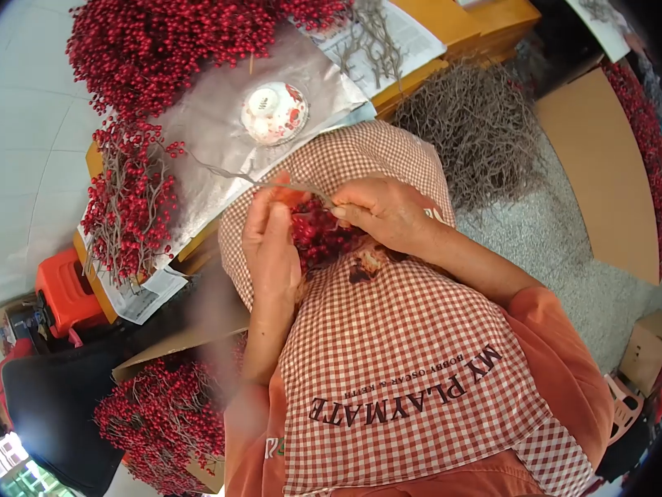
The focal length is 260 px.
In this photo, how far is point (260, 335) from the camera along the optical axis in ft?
0.984

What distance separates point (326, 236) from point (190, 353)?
698 mm

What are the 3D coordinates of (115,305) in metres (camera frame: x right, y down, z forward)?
(-0.837, 0.226, 0.711)

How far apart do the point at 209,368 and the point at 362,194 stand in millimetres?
566

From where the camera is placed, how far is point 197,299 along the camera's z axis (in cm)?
106.9

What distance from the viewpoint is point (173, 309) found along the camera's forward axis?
3.621 feet

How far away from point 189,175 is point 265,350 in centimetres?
35.9

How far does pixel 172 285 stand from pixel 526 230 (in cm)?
130.6

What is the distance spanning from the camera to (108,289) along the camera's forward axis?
0.684m

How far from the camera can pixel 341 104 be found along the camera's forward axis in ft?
1.197

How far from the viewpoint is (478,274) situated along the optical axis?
259 mm

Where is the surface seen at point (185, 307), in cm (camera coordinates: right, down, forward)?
(-71.4, 29.3, 108.2)

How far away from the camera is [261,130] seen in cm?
35.4

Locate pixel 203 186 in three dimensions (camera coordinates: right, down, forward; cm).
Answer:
(-23.8, -11.7, 42.7)

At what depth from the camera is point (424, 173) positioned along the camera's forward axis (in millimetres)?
531

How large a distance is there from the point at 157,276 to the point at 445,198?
841 mm

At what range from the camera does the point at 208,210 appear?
0.436 m

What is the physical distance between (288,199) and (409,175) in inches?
12.74
